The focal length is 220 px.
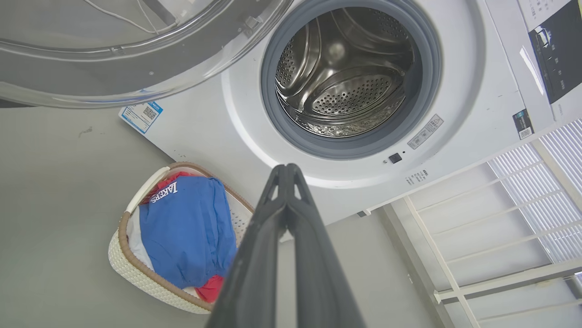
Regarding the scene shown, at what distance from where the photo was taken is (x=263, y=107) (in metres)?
0.50

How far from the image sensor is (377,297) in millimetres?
1108

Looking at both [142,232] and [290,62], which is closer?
[142,232]

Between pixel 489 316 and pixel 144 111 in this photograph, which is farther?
pixel 489 316

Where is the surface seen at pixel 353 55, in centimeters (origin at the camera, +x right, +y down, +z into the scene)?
(21.6, -34.4, 75.2)

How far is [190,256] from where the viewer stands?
437 mm

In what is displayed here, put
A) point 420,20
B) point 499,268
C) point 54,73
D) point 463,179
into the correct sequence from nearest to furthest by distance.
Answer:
point 54,73, point 420,20, point 499,268, point 463,179

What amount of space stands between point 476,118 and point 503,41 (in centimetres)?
13.8

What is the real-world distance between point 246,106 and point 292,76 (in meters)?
0.38

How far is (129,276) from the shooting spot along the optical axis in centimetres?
38.2

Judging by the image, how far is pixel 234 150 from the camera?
0.55 meters

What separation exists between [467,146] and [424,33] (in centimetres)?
25.0

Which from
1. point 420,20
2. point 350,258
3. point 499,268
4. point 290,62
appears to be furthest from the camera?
point 499,268

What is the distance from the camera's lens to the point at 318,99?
2.800 ft

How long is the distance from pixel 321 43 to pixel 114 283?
0.83 m

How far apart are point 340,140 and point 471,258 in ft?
5.06

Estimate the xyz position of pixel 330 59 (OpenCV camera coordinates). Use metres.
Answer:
(0.143, -0.336, 0.770)

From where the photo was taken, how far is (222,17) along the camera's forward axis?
0.897 feet

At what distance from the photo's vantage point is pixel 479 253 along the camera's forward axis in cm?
134.6

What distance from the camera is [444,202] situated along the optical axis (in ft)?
5.35

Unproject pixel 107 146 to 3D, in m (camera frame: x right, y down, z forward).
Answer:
(-0.440, -0.026, 0.528)

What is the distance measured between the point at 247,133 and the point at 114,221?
0.34m
